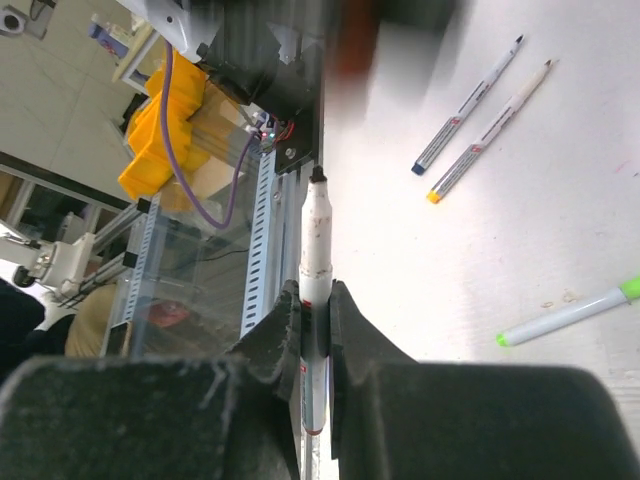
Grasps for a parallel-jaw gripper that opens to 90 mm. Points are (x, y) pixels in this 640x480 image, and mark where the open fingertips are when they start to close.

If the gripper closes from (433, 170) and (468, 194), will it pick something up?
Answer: Yes

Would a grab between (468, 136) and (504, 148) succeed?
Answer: Yes

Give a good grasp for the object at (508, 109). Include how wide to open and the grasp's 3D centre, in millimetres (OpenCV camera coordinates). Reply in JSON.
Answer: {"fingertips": [[463, 145], [490, 160]], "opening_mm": 30, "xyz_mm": [121, -70, 303]}

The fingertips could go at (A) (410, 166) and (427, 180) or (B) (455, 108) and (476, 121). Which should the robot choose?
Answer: B

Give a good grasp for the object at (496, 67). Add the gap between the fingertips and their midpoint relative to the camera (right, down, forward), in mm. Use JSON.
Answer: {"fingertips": [[456, 106], [480, 115]], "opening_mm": 29, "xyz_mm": [122, -110, 322]}

